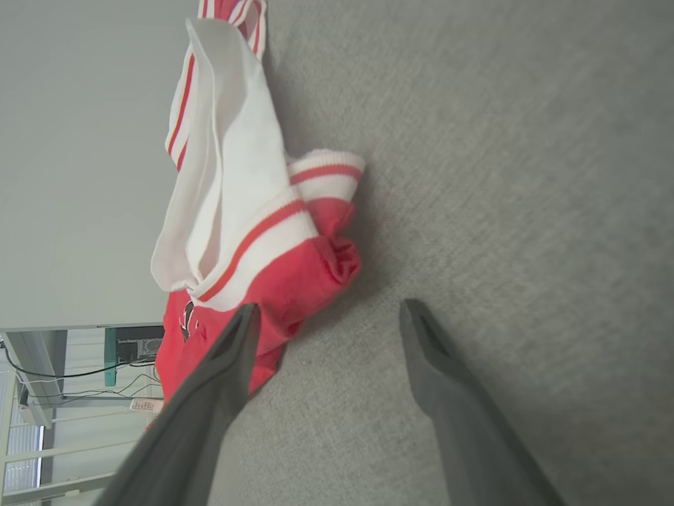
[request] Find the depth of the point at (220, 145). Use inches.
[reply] ~5.1 in
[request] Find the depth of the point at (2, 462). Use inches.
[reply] ~57.9 in
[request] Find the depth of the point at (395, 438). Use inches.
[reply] ~4.0 in
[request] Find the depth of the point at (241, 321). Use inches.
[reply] ~3.5 in
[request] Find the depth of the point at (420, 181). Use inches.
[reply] ~3.8 in
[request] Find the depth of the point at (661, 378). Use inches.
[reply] ~2.1 in
